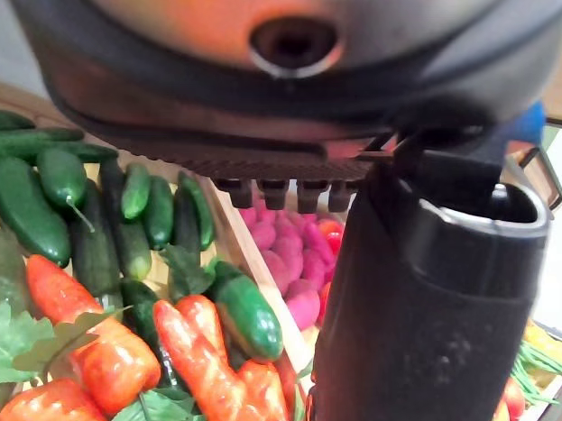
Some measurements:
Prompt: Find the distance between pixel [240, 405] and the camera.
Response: 0.198 m.

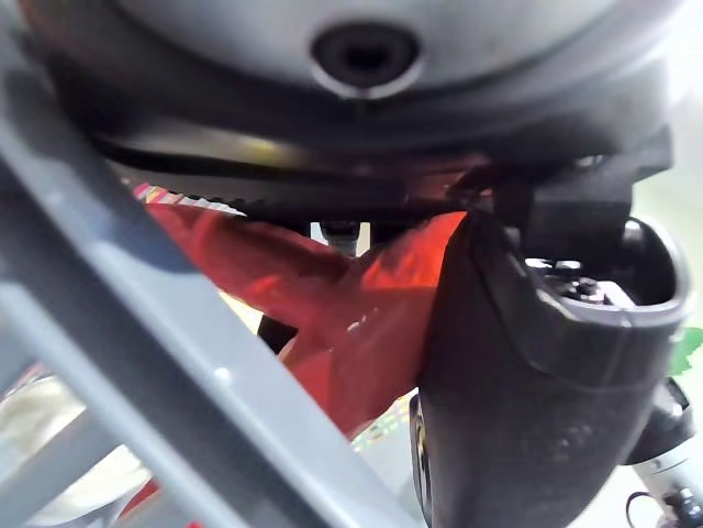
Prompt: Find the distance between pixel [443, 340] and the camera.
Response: 0.064 m.

